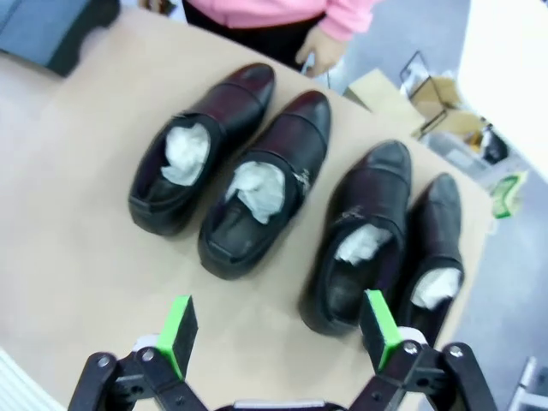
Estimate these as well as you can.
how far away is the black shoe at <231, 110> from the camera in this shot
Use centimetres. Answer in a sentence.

The distance between the lens and the black shoe at <231, 110> is 34.2 centimetres.

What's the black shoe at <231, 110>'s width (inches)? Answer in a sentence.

The black shoe at <231, 110> is roughly 2.9 inches across.

